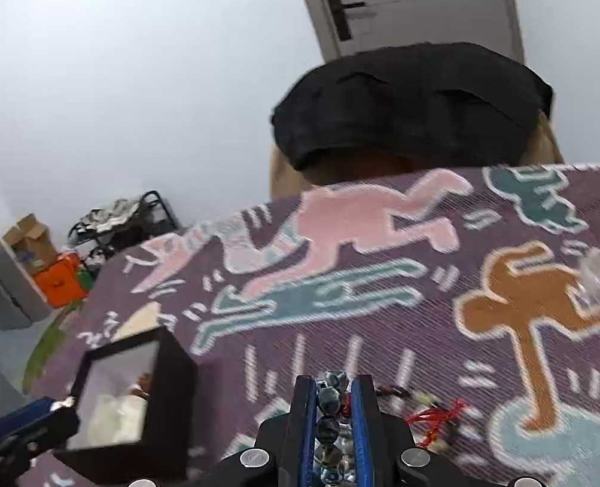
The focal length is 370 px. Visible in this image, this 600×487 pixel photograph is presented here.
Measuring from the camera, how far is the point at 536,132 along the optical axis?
0.478 m

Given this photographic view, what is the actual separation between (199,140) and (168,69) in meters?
0.396

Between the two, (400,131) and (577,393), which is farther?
(400,131)

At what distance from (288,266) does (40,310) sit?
2.810 meters

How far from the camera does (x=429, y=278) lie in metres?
0.318

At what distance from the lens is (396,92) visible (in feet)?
1.892

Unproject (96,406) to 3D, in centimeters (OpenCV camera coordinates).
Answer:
(-19.3, 14.1, 27.9)

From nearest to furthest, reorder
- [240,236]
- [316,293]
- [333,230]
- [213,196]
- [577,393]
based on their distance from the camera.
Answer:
[577,393] → [316,293] → [333,230] → [240,236] → [213,196]

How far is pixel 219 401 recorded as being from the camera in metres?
0.281

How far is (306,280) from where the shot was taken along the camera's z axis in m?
0.377

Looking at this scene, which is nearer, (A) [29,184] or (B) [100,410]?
(B) [100,410]

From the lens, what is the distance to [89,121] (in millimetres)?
1691

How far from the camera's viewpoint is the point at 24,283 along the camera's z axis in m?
2.189

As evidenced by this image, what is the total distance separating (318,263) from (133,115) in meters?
1.692

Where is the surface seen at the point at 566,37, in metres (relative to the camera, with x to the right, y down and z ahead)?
(0.885, -0.767, 0.886)

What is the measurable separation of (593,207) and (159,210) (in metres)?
1.921

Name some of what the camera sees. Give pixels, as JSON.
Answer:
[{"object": "bracelet", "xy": [332, 432]}]

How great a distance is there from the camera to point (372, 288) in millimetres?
333
